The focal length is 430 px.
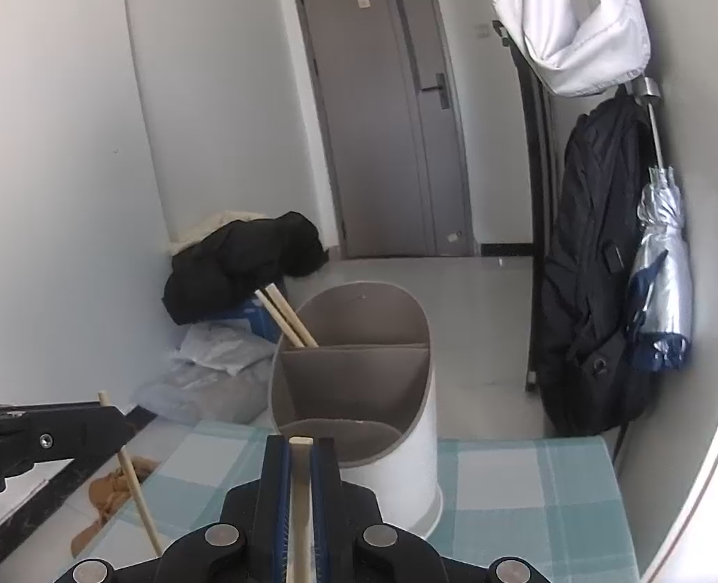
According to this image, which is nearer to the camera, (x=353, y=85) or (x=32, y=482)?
(x=32, y=482)

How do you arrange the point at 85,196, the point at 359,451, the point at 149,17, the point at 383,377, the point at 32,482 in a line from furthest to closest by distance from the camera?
the point at 149,17, the point at 85,196, the point at 32,482, the point at 383,377, the point at 359,451

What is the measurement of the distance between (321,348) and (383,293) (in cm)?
5.8

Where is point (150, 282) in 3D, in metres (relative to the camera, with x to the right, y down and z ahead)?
(-0.650, -0.038, 1.239)

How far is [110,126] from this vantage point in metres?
1.072

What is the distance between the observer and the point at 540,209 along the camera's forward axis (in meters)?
0.954

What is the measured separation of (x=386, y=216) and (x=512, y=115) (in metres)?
0.990

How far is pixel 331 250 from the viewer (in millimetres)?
2744

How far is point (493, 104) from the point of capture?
216.5cm

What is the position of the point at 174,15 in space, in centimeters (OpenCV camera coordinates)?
(-66.9, -111.9, 132.6)

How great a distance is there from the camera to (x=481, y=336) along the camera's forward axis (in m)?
1.528

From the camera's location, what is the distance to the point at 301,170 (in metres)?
2.406

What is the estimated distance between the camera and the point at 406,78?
226.3 cm

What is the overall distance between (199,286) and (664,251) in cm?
113.2

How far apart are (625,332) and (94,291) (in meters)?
1.204

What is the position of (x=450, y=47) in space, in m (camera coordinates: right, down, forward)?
(0.552, -1.381, 2.116)

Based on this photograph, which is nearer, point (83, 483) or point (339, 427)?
point (339, 427)

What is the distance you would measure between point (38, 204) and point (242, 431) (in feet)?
2.902

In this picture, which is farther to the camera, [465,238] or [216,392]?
[465,238]

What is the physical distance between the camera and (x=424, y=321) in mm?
277

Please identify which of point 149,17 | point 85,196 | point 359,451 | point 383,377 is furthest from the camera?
point 149,17

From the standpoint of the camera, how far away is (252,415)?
1.150m

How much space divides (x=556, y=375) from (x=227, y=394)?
86.6 cm
